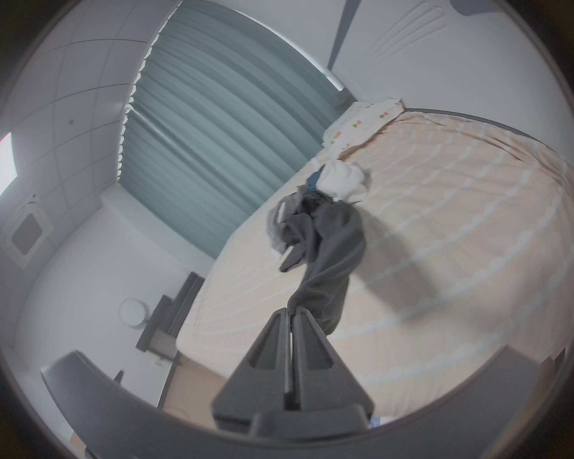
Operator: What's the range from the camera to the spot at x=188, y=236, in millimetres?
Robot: 2715 millimetres
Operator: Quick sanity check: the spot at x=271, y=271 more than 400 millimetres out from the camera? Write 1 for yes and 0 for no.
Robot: 1
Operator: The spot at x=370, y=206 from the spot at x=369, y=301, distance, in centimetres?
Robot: 23.9 centimetres
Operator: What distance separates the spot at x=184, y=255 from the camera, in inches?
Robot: 102.6 inches
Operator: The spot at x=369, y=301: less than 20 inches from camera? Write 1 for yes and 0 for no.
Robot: 1
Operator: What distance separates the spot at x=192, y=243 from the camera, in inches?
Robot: 110.9 inches
